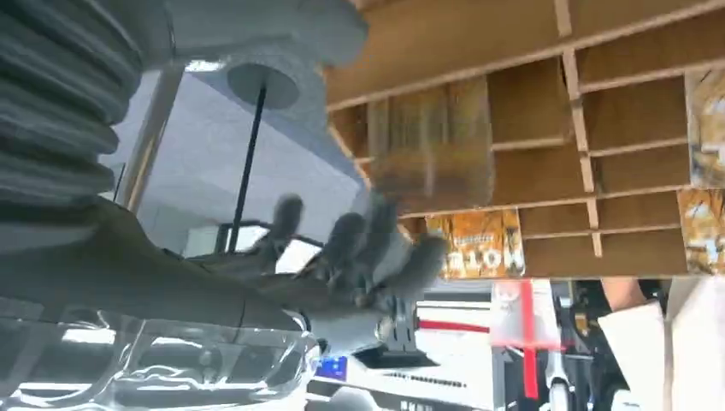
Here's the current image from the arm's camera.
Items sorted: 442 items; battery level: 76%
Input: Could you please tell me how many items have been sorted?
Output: 442 items have been sorted.
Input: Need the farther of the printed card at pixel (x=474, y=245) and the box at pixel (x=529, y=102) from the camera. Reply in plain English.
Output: It's the printed card.
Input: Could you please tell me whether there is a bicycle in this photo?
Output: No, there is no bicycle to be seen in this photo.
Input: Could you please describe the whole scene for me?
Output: A grey robotic hand and a ribbed grey part fill the left side of the view, with a clear plastic-looking piece below them. At the upper right is a brown structure divided into rectangular compartments, some holding printed or clear-wrapped items. The background holds white and dark equipment, a red and white item, and part of a person's arm at the lower right.
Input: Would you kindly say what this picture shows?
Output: It shows a grey robotic hand with several fingers in front of a brown compartmented structure, with printed items in some of its sections and a cluttered room behind.
